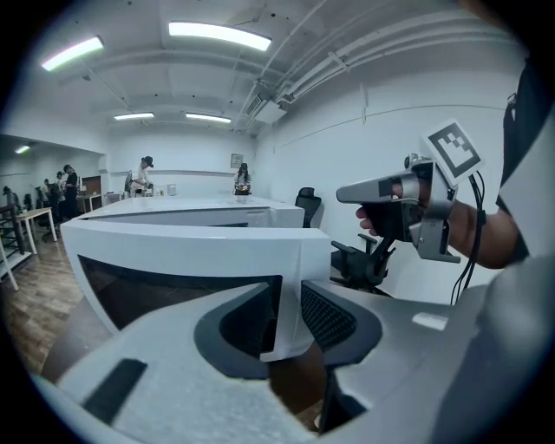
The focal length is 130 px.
1. What's the camera depth reading for the point at <292, 187>? Give it in m. Tell me briefly.
Roughly 2.70 meters from the viewpoint.
2. quick q: the point at <280, 102> under 5 meters from the cam? True or false?
True
3. Depth check: which is nearer the camera, the point at <309, 142> or the point at <167, 180>? Tell me briefly.
The point at <309, 142> is nearer.
4. Checking: how far is the point at <300, 136> from my camera right now? Give it in m. Tell me briefly.
About 2.38 meters.
5. What's the camera's distance to the point at <277, 215>? Give it in m. Tell me briefly.
It's about 0.25 meters away.
6. What's the distance to the point at <257, 132> from the camera position? Give it in m. Tell me briefly.
Somewhere near 4.22 meters.
7. Next, the distance between the point at <167, 180> and the point at <277, 215>. Give it in m. Tell me briefly.
About 5.06 meters.
8. Now find how far the point at <300, 136> is from the point at <257, 132>. Give it in m. Tell me briefly.
It comes to 2.70 meters.
